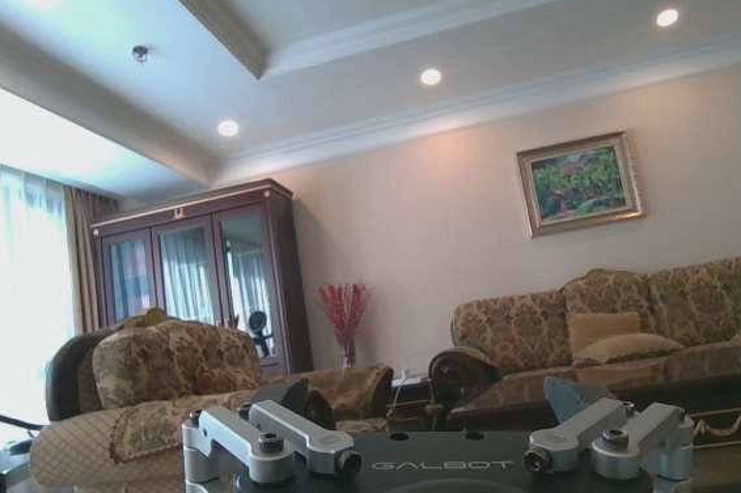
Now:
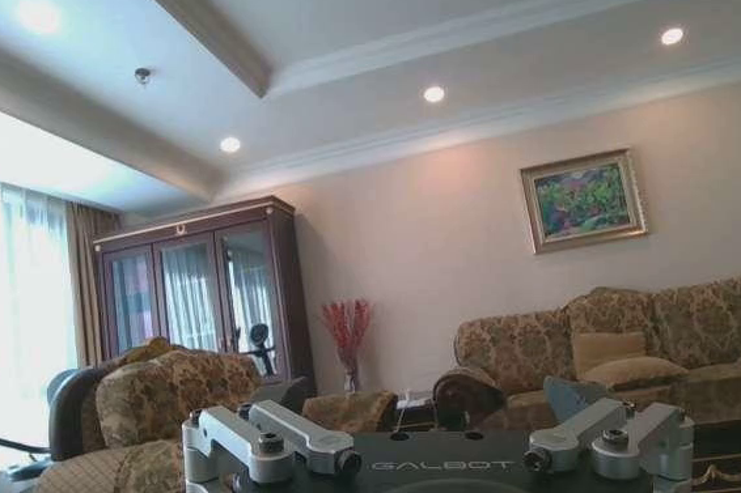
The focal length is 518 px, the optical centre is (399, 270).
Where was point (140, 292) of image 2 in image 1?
[139, 275]
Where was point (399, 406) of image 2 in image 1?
[395, 383]
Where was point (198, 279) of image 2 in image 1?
[196, 262]
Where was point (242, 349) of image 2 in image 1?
[240, 329]
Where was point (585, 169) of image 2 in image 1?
[582, 152]
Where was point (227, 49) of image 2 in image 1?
[224, 27]
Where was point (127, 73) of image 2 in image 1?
[125, 51]
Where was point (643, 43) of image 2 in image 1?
[638, 25]
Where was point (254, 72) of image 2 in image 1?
[251, 52]
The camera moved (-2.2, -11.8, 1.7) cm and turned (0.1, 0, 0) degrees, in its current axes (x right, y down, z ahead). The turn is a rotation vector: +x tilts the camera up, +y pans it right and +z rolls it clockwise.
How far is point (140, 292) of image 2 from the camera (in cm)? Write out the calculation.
In image 1: (139, 275)
Lens distortion: small
With the camera's turn undone = (139, 275) rotated by (-0.1, 0, 0) degrees = (139, 276)
Parallax in y = 276 - 292 = -16 px
Pixels from centre = 276 - 270 = 6 px
Depth = (focal length * move down - pixels from centre * move ahead) / parallax = (518 * (-11.8) - 6 * 1.7) / (-16) = (-6112.4 - 10.2) / (-16) = -6122.6 / (-16) = 382.7 cm
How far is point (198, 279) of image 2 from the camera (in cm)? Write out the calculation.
In image 1: (196, 262)
Lens distortion: small
With the camera's turn undone = (196, 262) rotated by (-0.1, 0, 0) degrees = (196, 263)
Parallax in y = 263 - 279 = -16 px
Pixels from centre = 263 - 270 = -7 px
Depth = (focal length * move down - pixels from centre * move ahead) / parallax = (518 * (-11.8) - (-7) * 1.7) / (-16) = (-6112.4 - (-11.9)) / (-16) = -6100.5 / (-16) = 381.3 cm
